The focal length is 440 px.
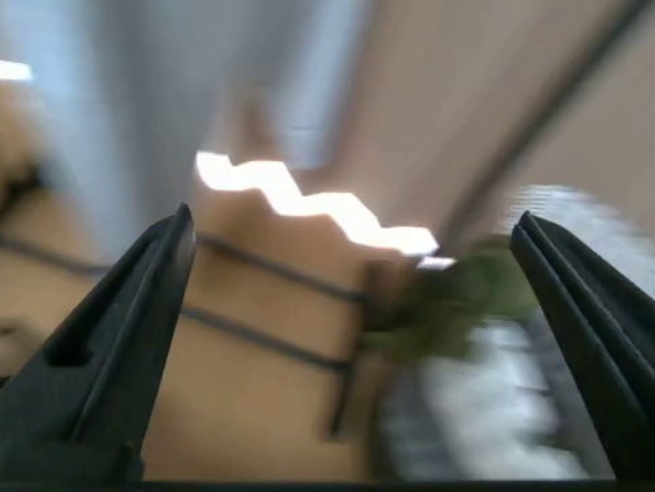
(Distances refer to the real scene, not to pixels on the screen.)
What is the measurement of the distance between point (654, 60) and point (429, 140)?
13.32 inches

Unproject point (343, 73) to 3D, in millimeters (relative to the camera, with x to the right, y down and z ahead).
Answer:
(27, -285, 728)

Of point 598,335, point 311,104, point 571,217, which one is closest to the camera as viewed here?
point 598,335

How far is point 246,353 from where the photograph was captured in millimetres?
739

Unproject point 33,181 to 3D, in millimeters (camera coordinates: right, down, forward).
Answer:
(-534, -118, 793)

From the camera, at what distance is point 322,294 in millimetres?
833

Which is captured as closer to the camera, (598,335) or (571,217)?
(598,335)

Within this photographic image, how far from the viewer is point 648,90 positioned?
0.66 meters

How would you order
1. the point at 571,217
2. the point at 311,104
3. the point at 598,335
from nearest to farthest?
the point at 598,335
the point at 571,217
the point at 311,104

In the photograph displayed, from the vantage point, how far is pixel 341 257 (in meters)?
0.89

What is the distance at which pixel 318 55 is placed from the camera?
0.71 metres

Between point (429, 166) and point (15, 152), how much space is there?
0.77 m

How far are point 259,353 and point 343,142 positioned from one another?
420 mm

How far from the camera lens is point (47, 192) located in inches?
31.05

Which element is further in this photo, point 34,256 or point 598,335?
point 34,256

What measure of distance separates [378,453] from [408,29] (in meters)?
0.62

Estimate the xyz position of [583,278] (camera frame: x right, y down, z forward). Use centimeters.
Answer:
(6.6, 0.8, 11.4)

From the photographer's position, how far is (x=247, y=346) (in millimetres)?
748

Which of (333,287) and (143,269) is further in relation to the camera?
(333,287)

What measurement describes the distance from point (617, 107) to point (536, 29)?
0.20m

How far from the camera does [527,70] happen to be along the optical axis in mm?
663

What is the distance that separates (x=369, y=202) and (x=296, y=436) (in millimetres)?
494

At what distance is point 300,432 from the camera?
2.312 feet
